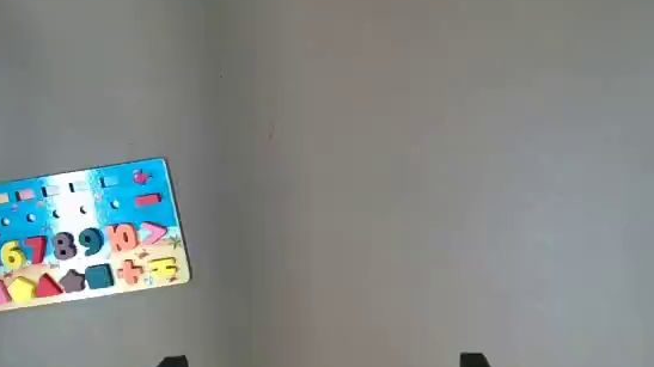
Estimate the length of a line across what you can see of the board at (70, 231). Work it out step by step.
Actual span: about 17.7 cm
Endpoints: (62, 173), (81, 297)
Span in the image = sqrt((81 - 62)^2 + (297 - 173)^2) = 125 px
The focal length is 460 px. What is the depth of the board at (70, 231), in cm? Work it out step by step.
Distance = focal length * actual span / span in the image = 460 * 17.7 / 125 = 65.1 cm
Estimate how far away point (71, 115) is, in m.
0.62
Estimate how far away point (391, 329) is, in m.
0.67
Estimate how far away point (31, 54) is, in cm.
60.9
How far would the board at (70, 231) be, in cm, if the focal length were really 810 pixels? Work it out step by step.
Distance = focal length * actual span / span in the image = 810 * 17.7 / 125 = 114.7 cm
